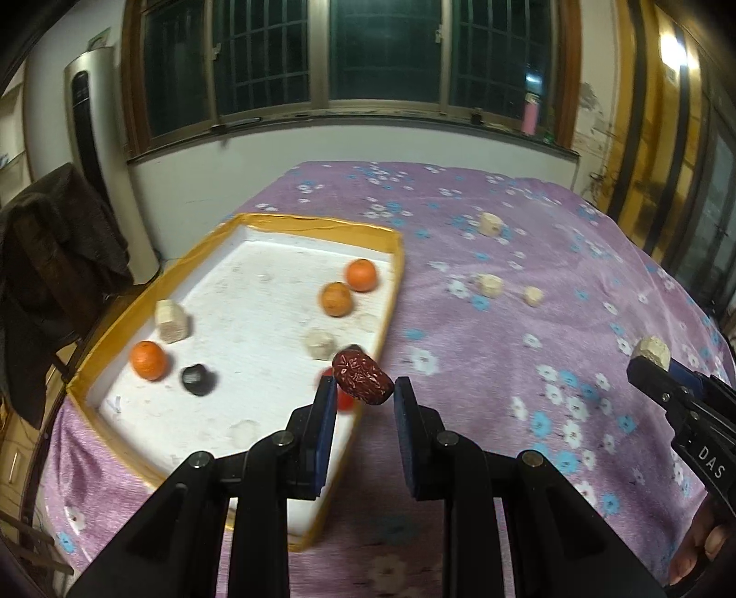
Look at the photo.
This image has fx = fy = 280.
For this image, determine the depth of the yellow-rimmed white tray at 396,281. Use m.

0.239 meters

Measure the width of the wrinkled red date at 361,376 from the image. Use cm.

1.7 centimeters

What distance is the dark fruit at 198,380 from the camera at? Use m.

0.181 meters

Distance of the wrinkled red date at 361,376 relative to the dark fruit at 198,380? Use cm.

14.2 centimeters

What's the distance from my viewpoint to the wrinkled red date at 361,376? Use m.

0.112 meters

